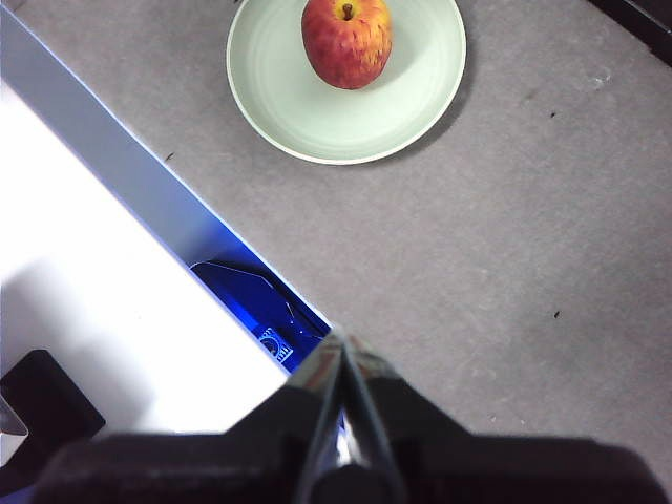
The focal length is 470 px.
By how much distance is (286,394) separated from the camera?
93 mm

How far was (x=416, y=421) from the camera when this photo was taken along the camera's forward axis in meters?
0.084

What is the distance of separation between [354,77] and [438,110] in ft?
0.238

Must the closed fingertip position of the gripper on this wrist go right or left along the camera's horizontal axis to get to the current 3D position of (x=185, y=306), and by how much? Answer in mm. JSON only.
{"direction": "left", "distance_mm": 130}

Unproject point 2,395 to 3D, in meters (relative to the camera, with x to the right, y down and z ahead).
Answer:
(-0.269, 0.114, 0.372)

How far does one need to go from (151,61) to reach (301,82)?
141 millimetres

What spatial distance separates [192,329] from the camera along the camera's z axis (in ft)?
1.262

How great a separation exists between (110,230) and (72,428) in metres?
0.160

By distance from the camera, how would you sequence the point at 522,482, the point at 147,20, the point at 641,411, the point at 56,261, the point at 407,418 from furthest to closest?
1. the point at 147,20
2. the point at 56,261
3. the point at 641,411
4. the point at 407,418
5. the point at 522,482

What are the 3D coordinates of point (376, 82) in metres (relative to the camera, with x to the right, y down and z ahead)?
(0.028, -0.148, 0.416)

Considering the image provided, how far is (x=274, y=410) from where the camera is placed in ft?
0.284

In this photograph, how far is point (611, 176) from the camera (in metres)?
0.385

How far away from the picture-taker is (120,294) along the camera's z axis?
39.4 centimetres

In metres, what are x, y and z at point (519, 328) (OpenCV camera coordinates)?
(0.136, 0.061, 0.371)

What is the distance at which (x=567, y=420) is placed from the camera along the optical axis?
1.170 ft

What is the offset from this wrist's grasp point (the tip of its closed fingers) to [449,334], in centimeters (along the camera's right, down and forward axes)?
(8.3, 4.1, 24.1)

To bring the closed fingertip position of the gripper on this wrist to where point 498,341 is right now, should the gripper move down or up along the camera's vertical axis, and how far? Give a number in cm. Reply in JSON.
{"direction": "down", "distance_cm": 4.5}

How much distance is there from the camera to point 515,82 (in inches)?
15.98

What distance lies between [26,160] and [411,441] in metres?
0.473

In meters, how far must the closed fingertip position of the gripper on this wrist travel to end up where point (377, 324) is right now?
0.250

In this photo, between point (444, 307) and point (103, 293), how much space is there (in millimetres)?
280

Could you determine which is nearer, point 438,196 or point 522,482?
point 522,482

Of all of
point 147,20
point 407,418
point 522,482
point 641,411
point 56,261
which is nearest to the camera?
point 522,482

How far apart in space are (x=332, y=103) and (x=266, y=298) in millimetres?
678

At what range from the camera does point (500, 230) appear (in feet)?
1.263

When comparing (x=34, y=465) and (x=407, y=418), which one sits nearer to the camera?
(x=407, y=418)

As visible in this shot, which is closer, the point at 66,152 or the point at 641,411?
the point at 641,411
